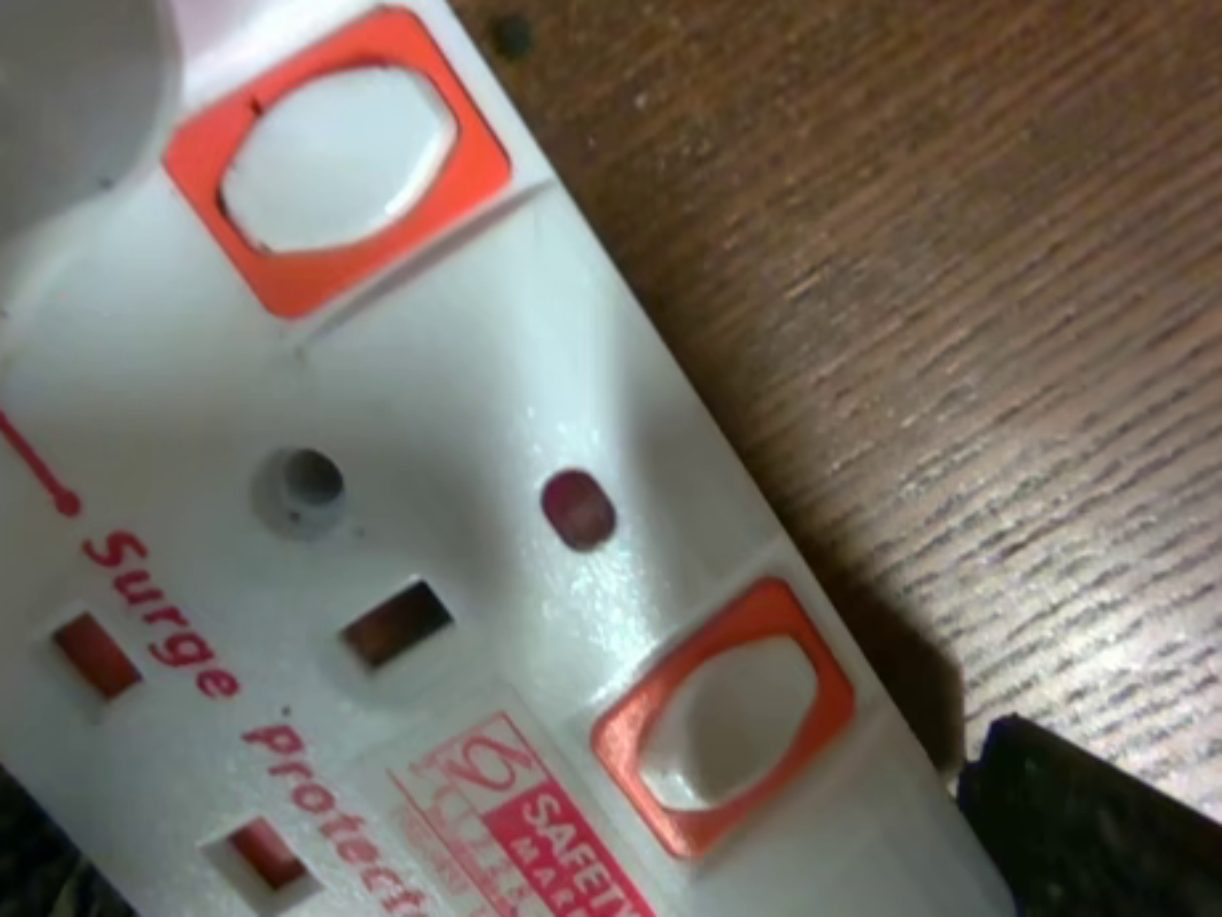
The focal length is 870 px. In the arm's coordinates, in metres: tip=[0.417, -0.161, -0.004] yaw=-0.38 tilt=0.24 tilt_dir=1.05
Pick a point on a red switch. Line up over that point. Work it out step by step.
Red switch: pixel (707, 713)
Spot straight below the gripper: (567, 752)
Gap right in the picture ≈ 0.012 m
Gap up in the picture ≈ 0.017 m
Picture right, in the arm's axes = (cos(yaw), sin(yaw)) = (cos(-0.38), sin(-0.38)) = (0.929, -0.371)
Picture up, in the arm's axes = (-sin(yaw), cos(yaw)) = (0.371, 0.929)
Move = gap right × picture right + gap up × picture up = 0.012 × (0.929, -0.371) + 0.017 × (0.371, 0.929) = (0.017, 0.011) m
Goal = tip + move = (0.417, -0.161) + (0.017, 0.011) = (0.434, -0.150) m
Length of the move = √(0.017² + 0.011²) = 0.02025 m
Lined up to begin with (within 0.02 m)? 0.02025 ≥ 0.02, so no
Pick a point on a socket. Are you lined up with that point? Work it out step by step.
Socket: pixel (391, 546)
Spot straight below the gripper: (567, 752)
Gap right in the picture ≈ -0.014 m
Gap up in the picture ≈ 0.031 m
Picture right, in the arm's axes = (cos(yaw), sin(yaw)) = (cos(-0.38), sin(-0.38)) = (0.929, -0.371)
Picture up, in the arm's axes = (-sin(yaw), cos(yaw)) = (0.371, 0.929)
Move = gap right × picture right + gap up × picture up = -0.014 × (0.929, -0.371) + 0.031 × (0.371, 0.929) = (-0.002, 0.034) m
Goal = tip + move = (0.417, -0.161) + (-0.002, 0.034) = (0.415, -0.127) m
Length of the move = √((-0.002)² + 0.034²) = 0.034 m
Lined up (within 0.02 m)? 0.034 ≥ 0.02, so no
